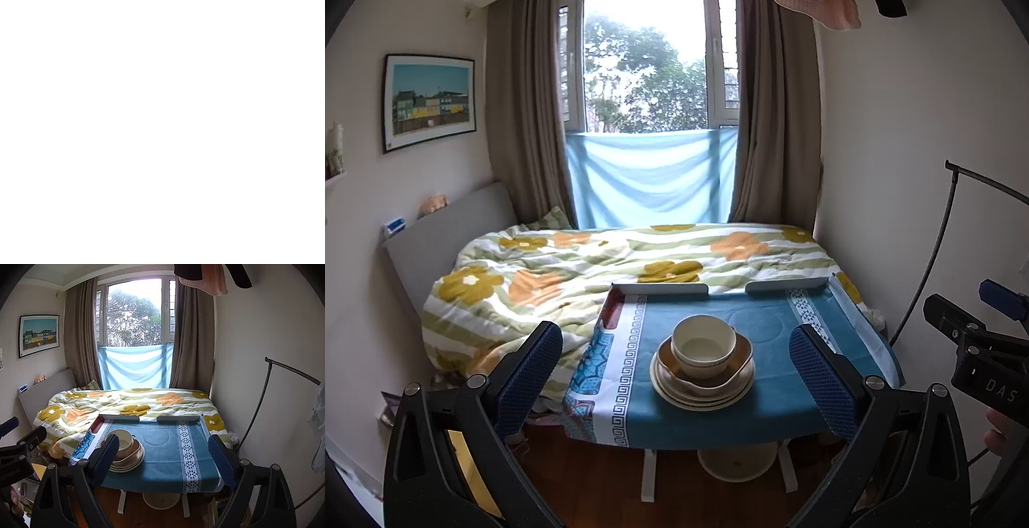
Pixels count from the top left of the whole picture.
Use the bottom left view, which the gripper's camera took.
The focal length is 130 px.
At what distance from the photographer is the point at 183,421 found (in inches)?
29.30

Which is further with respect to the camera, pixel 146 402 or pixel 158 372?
pixel 158 372

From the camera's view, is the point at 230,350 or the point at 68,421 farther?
the point at 230,350

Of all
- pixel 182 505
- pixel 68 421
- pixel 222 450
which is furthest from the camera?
pixel 68 421

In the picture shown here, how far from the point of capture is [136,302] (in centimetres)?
138.7

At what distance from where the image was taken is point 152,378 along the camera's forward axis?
74.12 inches

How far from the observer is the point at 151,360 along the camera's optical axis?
176.7cm

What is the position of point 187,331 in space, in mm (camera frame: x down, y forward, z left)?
(-916, 1397, -314)

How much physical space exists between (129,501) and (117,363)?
5.944 feet

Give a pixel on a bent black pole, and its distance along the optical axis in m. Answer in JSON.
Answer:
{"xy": [259, 405], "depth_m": 0.499}

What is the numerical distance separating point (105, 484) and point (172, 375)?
5.027 ft

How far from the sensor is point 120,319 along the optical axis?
150.3 cm

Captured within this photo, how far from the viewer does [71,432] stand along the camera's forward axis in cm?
82.5

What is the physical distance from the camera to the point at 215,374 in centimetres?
150.1

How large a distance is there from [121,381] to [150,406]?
0.901m

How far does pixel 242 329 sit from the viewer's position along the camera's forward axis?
78.4 centimetres

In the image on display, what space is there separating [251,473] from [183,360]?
5.362 feet

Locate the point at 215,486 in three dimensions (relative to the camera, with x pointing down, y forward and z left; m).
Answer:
(0.329, 0.379, -0.206)
